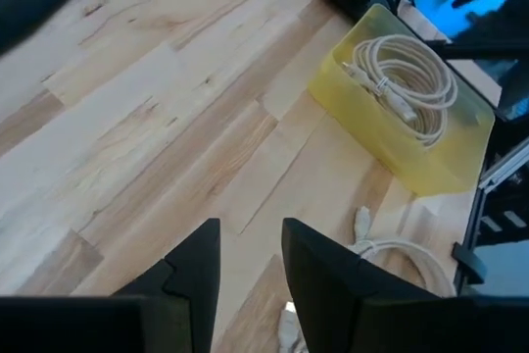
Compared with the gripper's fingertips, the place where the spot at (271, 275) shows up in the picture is lower.
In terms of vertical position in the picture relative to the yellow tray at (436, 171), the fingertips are further down.
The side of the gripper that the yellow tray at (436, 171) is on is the right.
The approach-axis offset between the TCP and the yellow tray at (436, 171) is 29.8 cm.
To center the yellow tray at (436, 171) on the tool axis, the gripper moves 26.8 cm to the right and 7.5 cm down.
